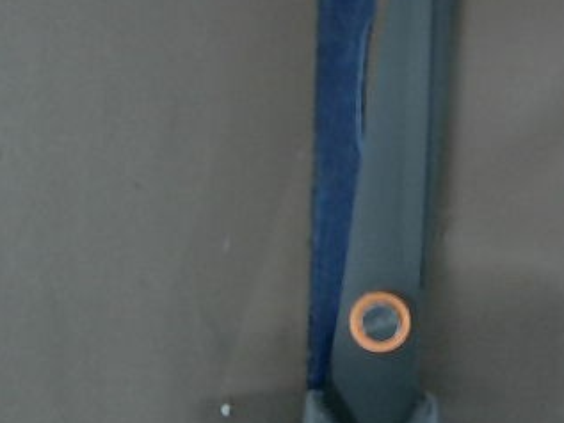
How far away does the surface at 442,315 sit from the point where this was shot?
A: 30.6 centimeters B: 14.8 centimeters
=> B
Range to the surface at 481,240?
A: 7.3 centimeters B: 14.5 centimeters C: 28.7 centimeters
=> B
i need the depth for the surface at 136,279
A: 8.4 centimeters B: 25.5 centimeters C: 14.7 centimeters D: 44.5 centimeters
=> C
Estimate how far from the lens the surface at 29,399 is.
A: 15.1 centimeters B: 24.3 centimeters C: 5.8 centimeters D: 9.4 centimeters
=> A
